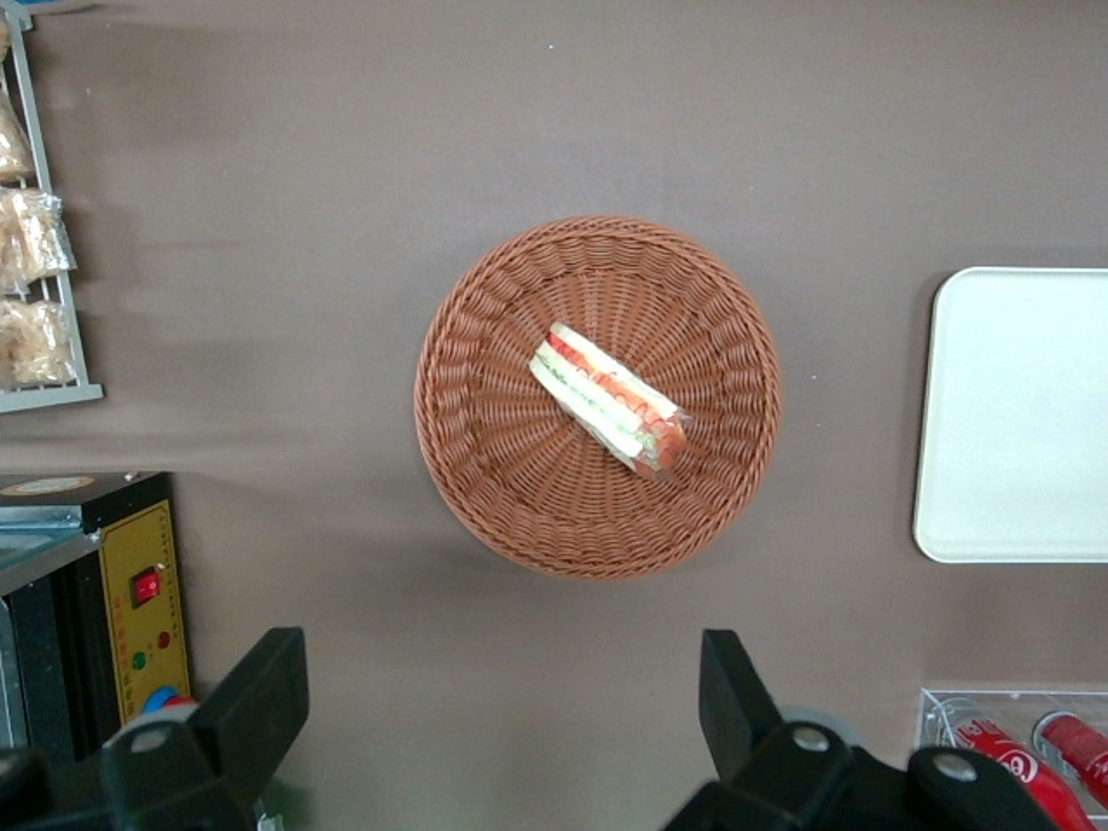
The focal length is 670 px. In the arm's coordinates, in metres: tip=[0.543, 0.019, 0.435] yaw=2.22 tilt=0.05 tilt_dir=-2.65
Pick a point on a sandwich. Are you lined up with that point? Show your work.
Sandwich: at (606, 397)
Going straight down, the gripper lands at: (538, 427)
Gap right in the picture ~ 0.051 m
Gap up in the picture ~ 0.034 m
Picture right, in the arm's axes = (cos(yaw), sin(yaw)) = (cos(2.22), sin(2.22)) = (-0.605, 0.797)
Picture up, in the arm's axes = (-sin(yaw), cos(yaw)) = (-0.797, -0.605)
Move = gap right * picture right + gap up * picture up = 0.051 * (-0.605, 0.797) + 0.034 * (-0.797, -0.605) = (-0.058, 0.020) m
Target = tip + move = (0.543, 0.019) + (-0.058, 0.020) = (0.485, 0.039) m
Distance to move = sqrt((-0.058)**2 + 0.020**2) = 0.061 m
Lined up (within 0.02 m)? 0.061 >= 0.02, so no
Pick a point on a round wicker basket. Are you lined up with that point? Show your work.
Round wicker basket: at (504, 468)
Going straight down, the gripper lands at: (538, 427)
Gap right in the picture ~ -0.030 m
Gap up in the picture ~ -0.035 m
Picture right, in the arm's axes = (cos(yaw), sin(yaw)) = (cos(2.22), sin(2.22)) = (-0.605, 0.797)
Picture up, in the arm's axes = (-sin(yaw), cos(yaw)) = (-0.797, -0.605)
Move = gap right * picture right + gap up * picture up = -0.030 * (-0.605, 0.797) + (-0.035) * (-0.797, -0.605) = (0.046, -0.003) m
Target = tip + move = (0.543, 0.019) + (0.046, -0.003) = (0.589, 0.016) m
Distance to move = sqrt(0.046**2 + (-0.003)**2) = 0.046 m
Lined up (within 0.02 m)? 0.046 >= 0.02, so no
